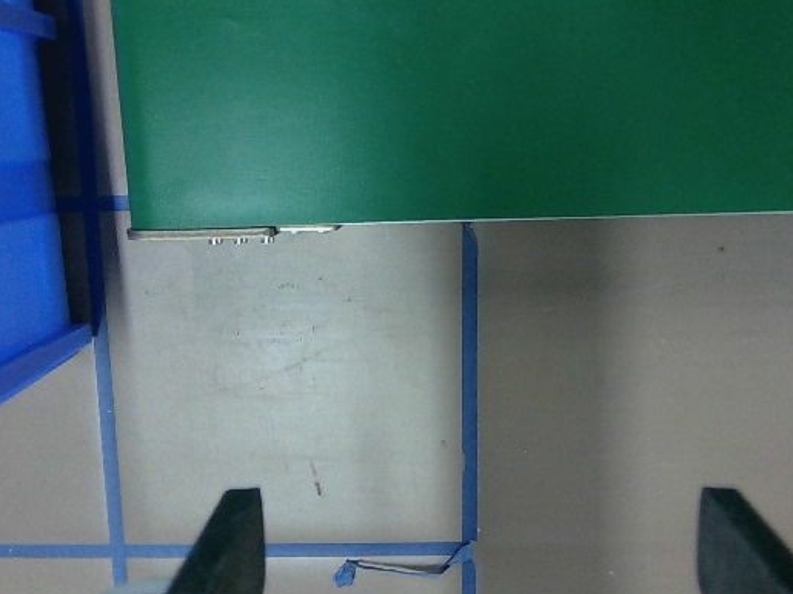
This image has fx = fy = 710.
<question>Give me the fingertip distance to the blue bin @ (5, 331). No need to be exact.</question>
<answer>33 centimetres</answer>
